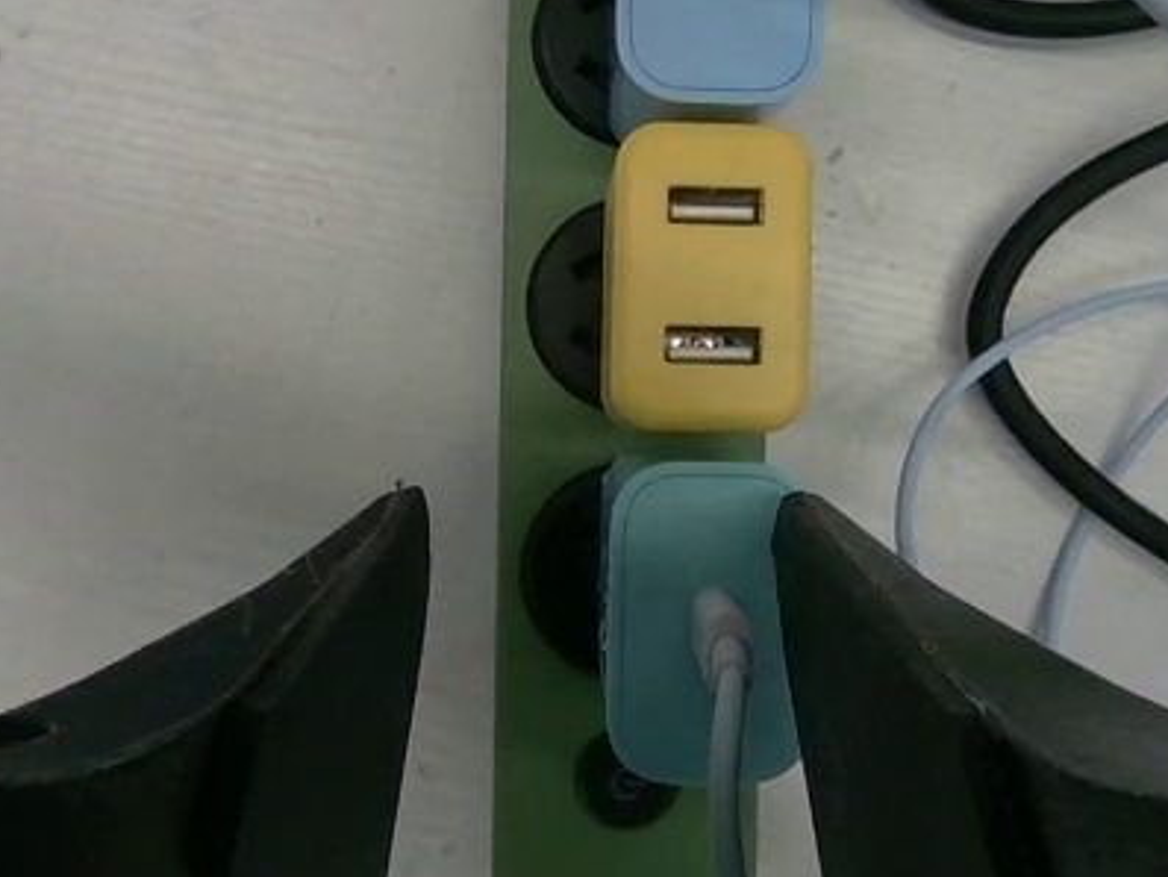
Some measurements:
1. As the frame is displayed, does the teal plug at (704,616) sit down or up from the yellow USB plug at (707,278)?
Down
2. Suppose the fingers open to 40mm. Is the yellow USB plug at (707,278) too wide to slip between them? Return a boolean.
False
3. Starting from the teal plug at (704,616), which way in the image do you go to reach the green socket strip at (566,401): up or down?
Up
